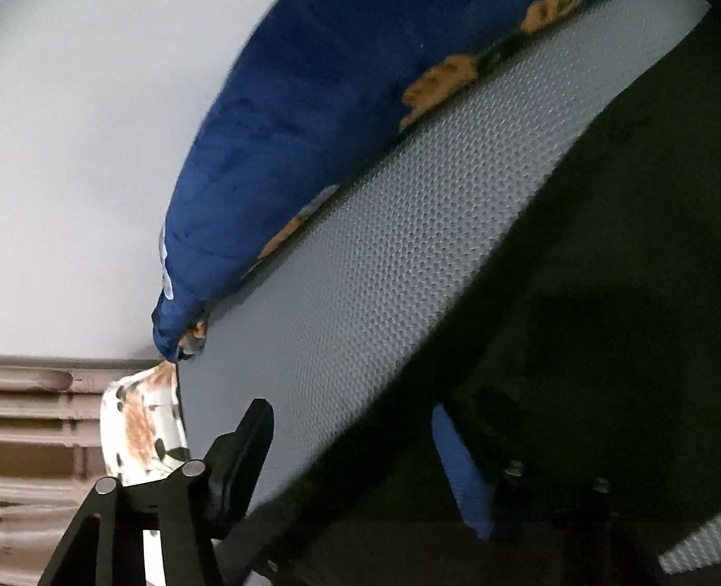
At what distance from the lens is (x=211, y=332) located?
1.261 feet

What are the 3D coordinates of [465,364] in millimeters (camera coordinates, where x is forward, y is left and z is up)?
(137, -48, -32)

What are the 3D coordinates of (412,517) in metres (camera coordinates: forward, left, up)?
(0.136, -0.028, -0.116)

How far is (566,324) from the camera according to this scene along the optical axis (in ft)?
0.346

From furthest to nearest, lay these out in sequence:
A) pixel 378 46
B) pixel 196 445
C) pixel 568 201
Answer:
pixel 196 445 → pixel 378 46 → pixel 568 201

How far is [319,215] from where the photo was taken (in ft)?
0.777

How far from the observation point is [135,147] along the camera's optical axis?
0.262 m

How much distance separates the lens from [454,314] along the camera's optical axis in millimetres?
150

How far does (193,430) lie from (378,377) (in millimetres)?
420

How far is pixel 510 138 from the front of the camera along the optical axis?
0.134 metres

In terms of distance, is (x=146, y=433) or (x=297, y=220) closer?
(x=297, y=220)

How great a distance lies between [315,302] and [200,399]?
30.7 centimetres

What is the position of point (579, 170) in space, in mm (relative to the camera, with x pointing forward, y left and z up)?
(108, -94, 55)

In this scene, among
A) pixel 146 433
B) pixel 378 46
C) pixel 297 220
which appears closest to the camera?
pixel 378 46

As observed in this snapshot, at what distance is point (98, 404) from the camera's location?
28.75 inches

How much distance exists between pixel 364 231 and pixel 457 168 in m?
0.072

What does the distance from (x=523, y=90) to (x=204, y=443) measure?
52.7 centimetres

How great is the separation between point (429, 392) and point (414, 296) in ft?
0.167

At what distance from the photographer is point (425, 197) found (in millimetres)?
170

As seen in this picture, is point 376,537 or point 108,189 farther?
point 108,189

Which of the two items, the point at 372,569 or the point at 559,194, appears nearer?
the point at 559,194

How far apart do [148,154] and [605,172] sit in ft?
1.307

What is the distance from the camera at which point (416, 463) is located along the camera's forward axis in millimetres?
145
